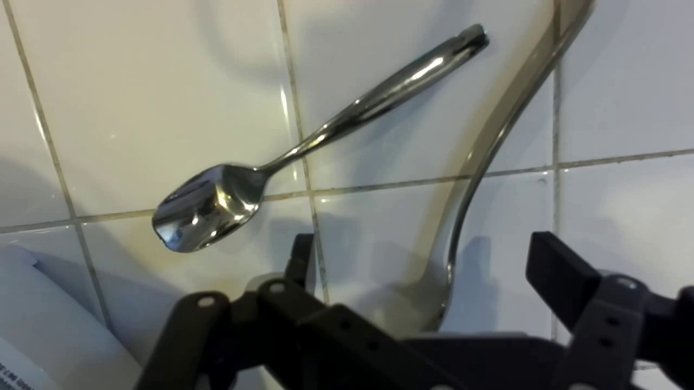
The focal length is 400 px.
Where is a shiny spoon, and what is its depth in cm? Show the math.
Position in the image: (209, 208)
Edges: (158, 237), (488, 39)
Apparent size = √((488 - 158)² + (237 - 39)²) = 385 px
Real size ≈ 16.4 cm
Distance = focal length × real size / apparent size = 400 × 16.4 / 385 = 17.0 cm
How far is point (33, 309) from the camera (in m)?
0.17
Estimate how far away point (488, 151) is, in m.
0.18
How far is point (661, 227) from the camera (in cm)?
19.1
